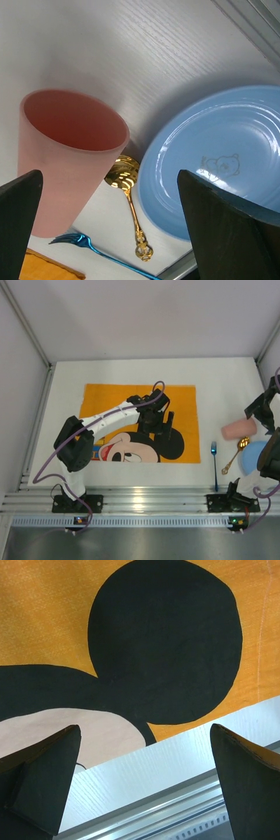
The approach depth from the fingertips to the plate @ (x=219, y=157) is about 2.6 in.
